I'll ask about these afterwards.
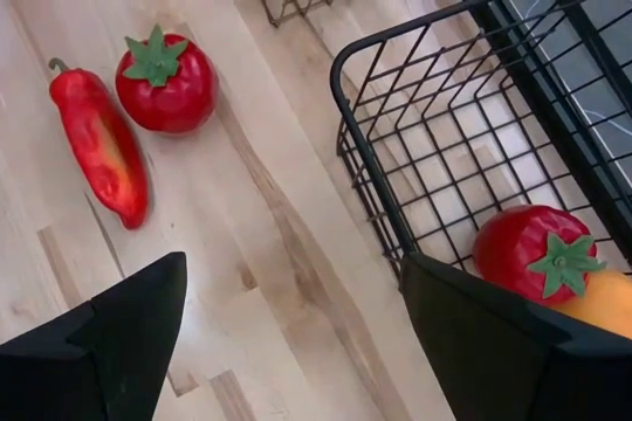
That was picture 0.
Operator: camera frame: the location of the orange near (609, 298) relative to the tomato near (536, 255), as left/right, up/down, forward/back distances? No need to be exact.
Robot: 48 mm right, 28 mm down, 2 mm forward
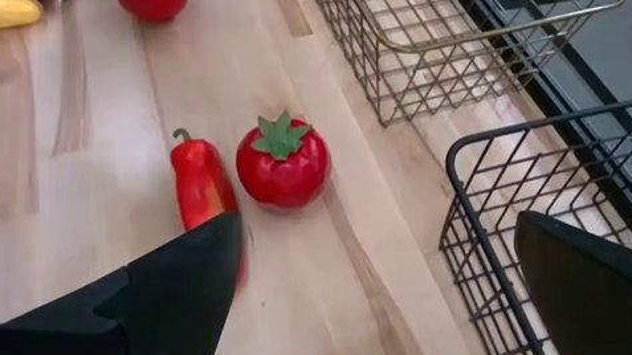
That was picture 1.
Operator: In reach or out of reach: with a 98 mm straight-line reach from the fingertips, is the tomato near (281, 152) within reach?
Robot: no
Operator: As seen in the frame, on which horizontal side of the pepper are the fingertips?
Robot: right
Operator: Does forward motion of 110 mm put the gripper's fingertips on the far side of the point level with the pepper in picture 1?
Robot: no
